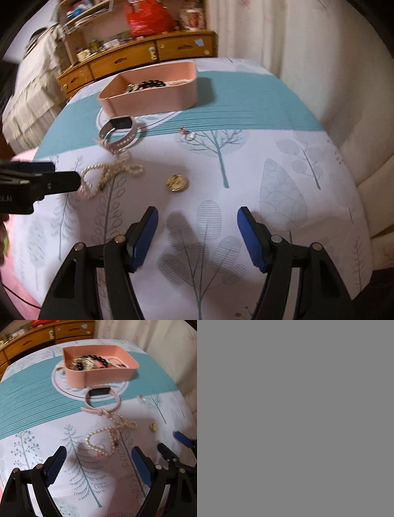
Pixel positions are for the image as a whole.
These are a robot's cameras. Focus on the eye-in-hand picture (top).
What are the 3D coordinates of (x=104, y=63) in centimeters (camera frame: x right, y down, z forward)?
(-60.1, -68.8, 65.4)

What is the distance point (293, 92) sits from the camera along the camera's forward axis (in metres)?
0.266

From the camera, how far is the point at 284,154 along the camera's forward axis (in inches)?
6.68

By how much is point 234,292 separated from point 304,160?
0.176 m

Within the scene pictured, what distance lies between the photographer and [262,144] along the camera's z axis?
0.179 metres

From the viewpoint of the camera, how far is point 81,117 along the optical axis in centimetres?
25.8

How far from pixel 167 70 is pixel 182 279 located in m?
0.349

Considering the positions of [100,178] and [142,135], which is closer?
[100,178]

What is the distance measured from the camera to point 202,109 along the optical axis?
0.224 meters

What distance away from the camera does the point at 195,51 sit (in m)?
0.698

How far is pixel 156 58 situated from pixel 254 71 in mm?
691

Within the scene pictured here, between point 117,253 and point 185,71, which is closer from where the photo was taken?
point 117,253

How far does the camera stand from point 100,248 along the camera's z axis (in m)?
0.067

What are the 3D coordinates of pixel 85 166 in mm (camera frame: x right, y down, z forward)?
(-164, -4, 176)

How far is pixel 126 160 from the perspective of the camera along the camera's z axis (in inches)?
6.90

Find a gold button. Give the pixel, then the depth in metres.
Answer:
[175,182], 0.151 metres

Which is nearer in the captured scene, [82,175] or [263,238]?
[263,238]
